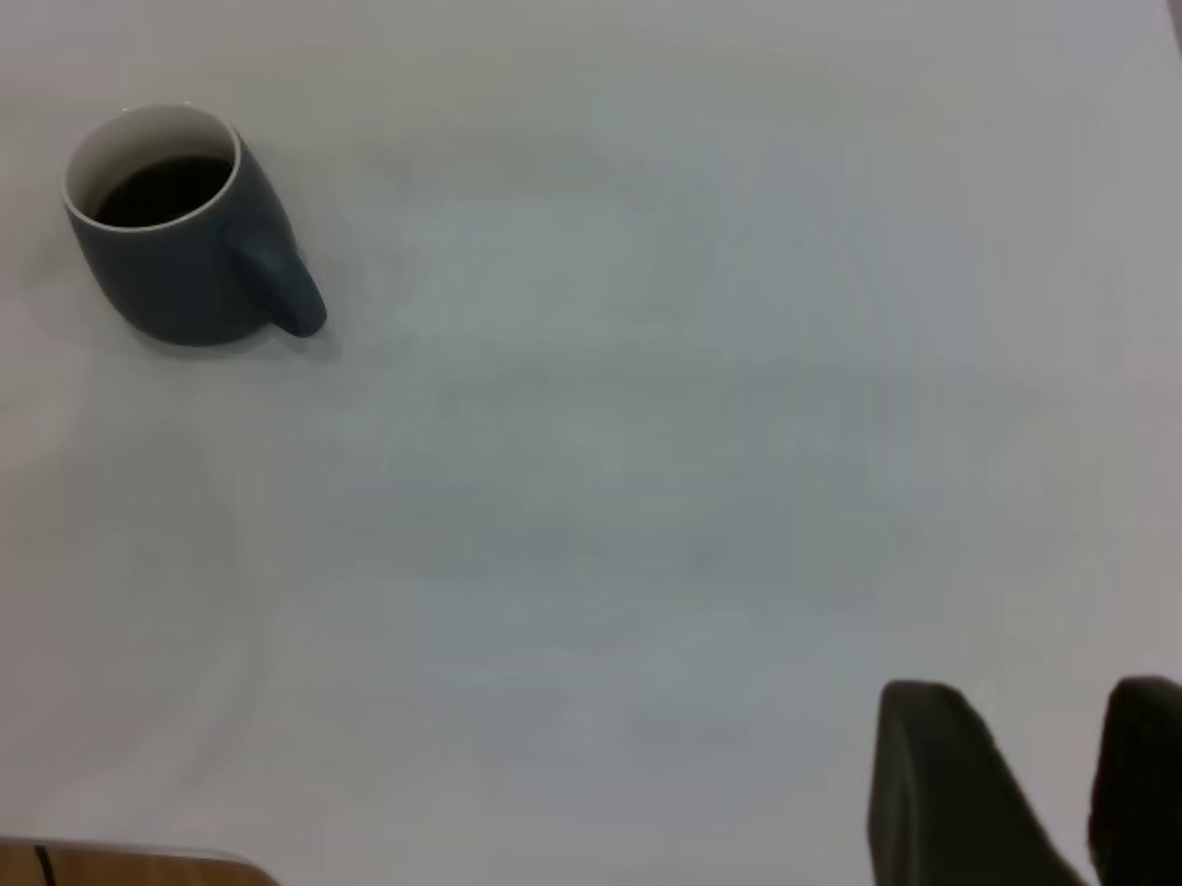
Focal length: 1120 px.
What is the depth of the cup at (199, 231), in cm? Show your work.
Real span ~ 9.8 cm
Endpoints: (98, 282), (273, 195)
Apparent span = sqrt((273 - 98)**2 + (282 - 195)**2) = 195 px
Depth = focal length * real span / apparent span = 1120 * 9.8 / 195 = 56.3 cm
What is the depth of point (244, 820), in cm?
51.2
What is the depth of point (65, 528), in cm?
58.0
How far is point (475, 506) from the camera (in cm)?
59.0
